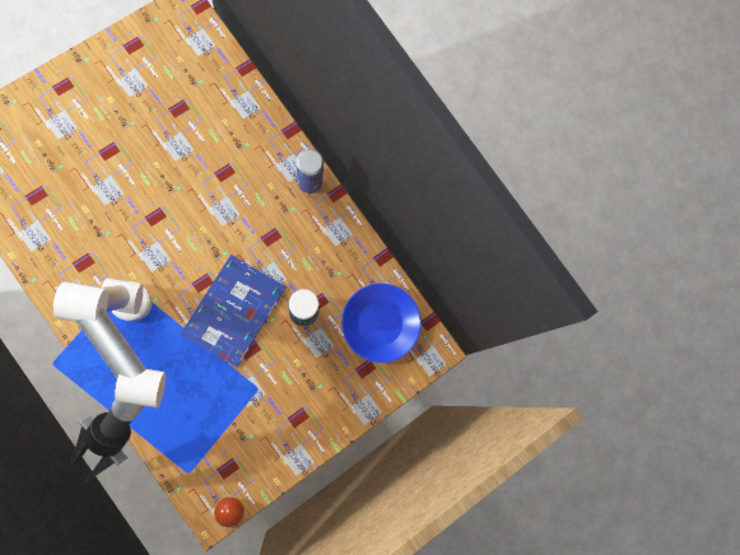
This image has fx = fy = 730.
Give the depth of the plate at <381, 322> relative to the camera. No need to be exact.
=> 152 centimeters
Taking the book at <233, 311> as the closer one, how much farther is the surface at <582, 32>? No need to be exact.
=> 122 centimeters
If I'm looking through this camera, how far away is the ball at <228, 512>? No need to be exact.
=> 138 centimeters
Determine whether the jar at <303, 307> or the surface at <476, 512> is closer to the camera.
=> The jar at <303, 307>
